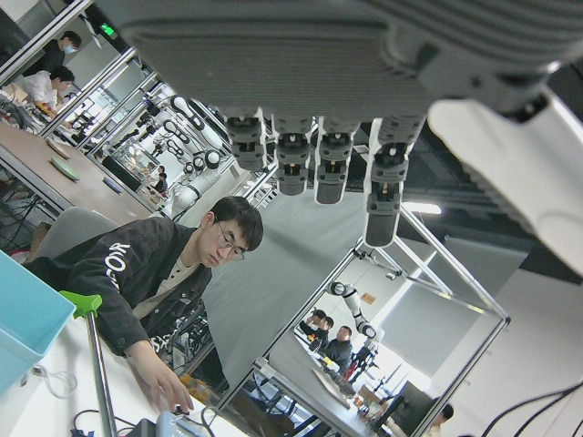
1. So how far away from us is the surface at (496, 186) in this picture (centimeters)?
Around 8.6 centimeters
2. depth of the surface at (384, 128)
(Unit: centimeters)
Around 17.2 centimeters
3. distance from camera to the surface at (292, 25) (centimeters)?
Around 7.5 centimeters
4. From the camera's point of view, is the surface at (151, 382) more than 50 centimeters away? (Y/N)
Y
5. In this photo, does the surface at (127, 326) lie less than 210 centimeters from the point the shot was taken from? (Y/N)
Y
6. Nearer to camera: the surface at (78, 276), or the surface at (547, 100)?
The surface at (547, 100)
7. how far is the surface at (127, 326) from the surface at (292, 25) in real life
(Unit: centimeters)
Around 99.3 centimeters
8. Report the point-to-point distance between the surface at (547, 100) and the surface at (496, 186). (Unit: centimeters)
Around 2.0 centimeters
